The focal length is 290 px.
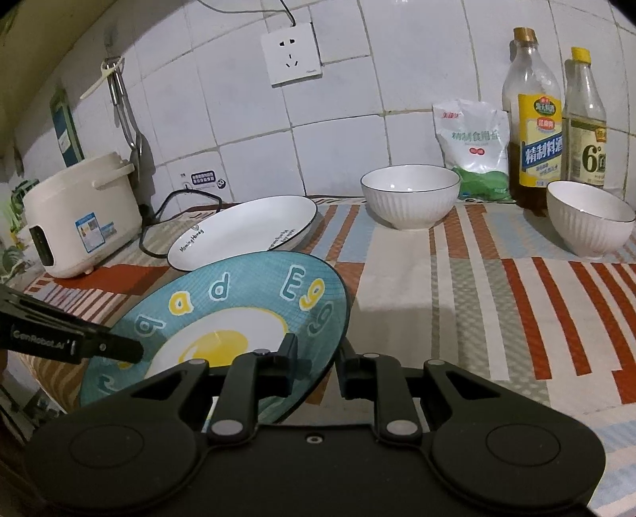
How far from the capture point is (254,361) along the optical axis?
9.0cm

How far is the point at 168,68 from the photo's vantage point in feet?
1.376

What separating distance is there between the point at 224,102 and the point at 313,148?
0.185m

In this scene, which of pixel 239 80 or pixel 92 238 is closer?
pixel 239 80

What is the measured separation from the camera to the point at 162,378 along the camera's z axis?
0.076 meters

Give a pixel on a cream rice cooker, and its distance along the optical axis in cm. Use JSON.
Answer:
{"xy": [80, 214], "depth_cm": 41.6}

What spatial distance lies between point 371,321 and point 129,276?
385mm

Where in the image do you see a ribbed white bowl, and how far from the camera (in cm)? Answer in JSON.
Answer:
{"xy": [409, 196], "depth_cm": 28.2}

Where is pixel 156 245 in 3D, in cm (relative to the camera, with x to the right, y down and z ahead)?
(-28.1, -5.4, 47.5)

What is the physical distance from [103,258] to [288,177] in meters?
0.402

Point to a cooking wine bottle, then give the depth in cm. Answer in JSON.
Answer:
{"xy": [533, 119], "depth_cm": 26.1}

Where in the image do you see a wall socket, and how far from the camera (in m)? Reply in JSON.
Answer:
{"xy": [289, 54], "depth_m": 0.362}

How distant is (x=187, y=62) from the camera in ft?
1.334

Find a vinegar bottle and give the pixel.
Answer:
(584, 123)

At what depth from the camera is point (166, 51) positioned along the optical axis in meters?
0.397

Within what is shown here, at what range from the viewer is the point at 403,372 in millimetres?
84

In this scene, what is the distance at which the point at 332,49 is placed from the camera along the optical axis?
1.142 ft

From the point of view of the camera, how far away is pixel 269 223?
16.37 inches

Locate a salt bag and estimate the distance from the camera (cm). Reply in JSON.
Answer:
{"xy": [472, 146], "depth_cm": 34.5}

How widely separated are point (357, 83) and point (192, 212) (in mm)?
404

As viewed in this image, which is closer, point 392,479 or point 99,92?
point 392,479

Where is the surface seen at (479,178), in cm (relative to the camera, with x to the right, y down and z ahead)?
(22.7, -13.3, 34.4)
